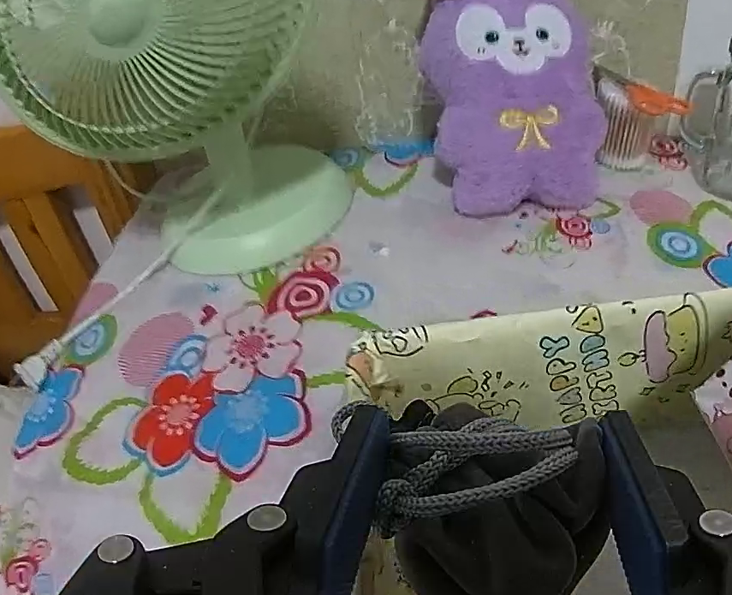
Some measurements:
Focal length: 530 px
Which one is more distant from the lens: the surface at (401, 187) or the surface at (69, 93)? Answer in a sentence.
Depth comparison of the surface at (401, 187) and the surface at (69, 93): the farther is the surface at (401, 187).

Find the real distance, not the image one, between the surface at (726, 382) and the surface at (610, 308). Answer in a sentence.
The distance from the surface at (726, 382) to the surface at (610, 308) is 2.5in.

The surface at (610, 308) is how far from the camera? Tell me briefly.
The surface at (610, 308) lies at roughly 7.2in from the camera.

